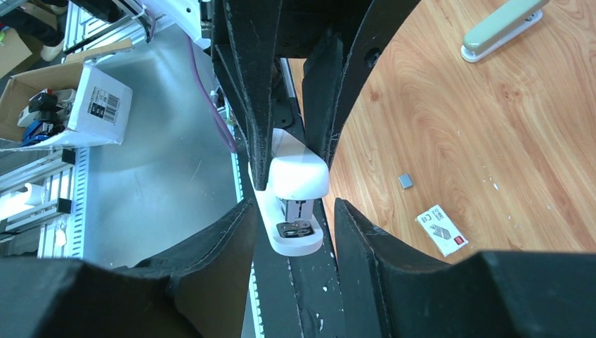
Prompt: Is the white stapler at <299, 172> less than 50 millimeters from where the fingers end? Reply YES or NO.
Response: YES

